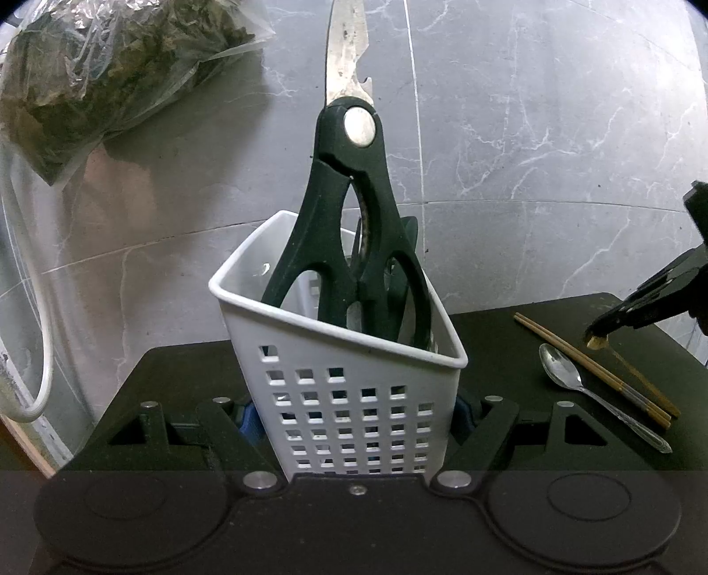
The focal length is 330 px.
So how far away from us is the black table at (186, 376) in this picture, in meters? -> 0.328
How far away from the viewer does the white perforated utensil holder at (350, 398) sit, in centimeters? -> 10.5
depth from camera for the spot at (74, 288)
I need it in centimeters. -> 34.7
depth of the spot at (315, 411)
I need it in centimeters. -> 10.8
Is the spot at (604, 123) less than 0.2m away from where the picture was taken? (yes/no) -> No
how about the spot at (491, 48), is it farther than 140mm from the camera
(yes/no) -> Yes
